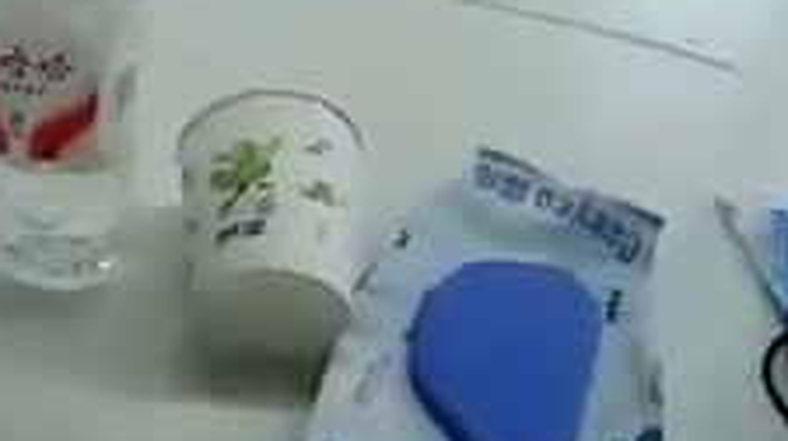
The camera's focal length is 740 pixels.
Starting at the paper cup and applying the offset to the blue tissue pack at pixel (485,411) twice, on which side of the blue tissue pack do you land, left or right?
A: left
B: right
B
Reading the picture as a north-up map, is the blue tissue pack further north than the paper cup?
A: yes
B: no
B
Tallying items from right to left across the image, does the blue tissue pack get tallied before the paper cup?
A: no
B: yes
B
